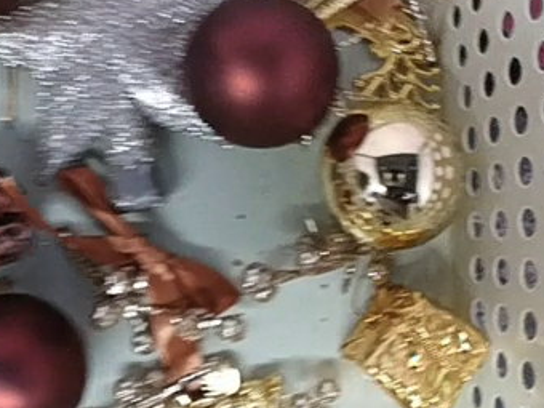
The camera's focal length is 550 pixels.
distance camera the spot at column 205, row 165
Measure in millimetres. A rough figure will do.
191
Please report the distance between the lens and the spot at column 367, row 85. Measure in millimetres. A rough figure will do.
195
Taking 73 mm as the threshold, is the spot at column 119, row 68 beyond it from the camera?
yep
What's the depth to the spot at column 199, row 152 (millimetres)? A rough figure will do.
191
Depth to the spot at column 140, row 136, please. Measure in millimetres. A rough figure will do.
176
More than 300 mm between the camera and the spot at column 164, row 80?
nope
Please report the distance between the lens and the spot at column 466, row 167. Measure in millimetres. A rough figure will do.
184
